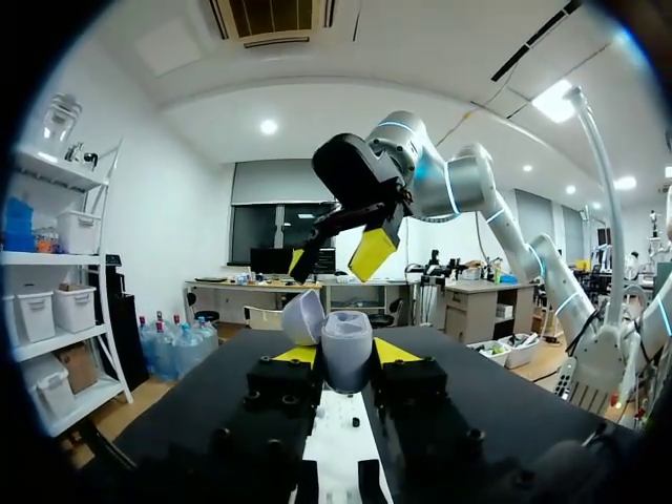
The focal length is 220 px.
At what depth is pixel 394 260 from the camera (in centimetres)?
310.2

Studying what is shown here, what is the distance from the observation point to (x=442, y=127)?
2.001 metres

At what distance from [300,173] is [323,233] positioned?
10.150 ft

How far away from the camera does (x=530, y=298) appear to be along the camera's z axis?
1660 millimetres

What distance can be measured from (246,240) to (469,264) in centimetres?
307.2

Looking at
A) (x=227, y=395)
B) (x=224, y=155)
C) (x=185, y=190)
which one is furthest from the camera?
(x=224, y=155)

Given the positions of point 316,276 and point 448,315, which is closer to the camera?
point 448,315

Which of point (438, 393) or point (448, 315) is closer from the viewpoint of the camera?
point (438, 393)

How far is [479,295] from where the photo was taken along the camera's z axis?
1.650 m

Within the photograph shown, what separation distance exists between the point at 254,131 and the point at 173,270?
185.2 centimetres

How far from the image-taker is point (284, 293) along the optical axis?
2.721 meters

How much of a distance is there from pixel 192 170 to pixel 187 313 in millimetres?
1805

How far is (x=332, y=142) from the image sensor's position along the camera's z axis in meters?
0.218

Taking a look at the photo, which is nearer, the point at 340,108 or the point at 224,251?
the point at 340,108

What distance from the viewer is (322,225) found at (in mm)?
275

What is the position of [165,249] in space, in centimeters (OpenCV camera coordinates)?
(-195.5, -7.6, 180.4)

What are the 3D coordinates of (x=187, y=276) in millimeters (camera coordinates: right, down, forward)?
(-1983, 254, 2242)

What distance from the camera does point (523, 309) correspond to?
165.4 cm

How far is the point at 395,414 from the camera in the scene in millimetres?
64

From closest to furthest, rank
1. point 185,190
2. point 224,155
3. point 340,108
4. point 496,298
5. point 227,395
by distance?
point 227,395 < point 496,298 < point 340,108 < point 185,190 < point 224,155

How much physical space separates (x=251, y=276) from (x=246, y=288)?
235mm

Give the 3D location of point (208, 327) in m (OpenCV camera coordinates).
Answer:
(-1.198, 0.615, 1.586)

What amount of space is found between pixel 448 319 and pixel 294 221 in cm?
238.1
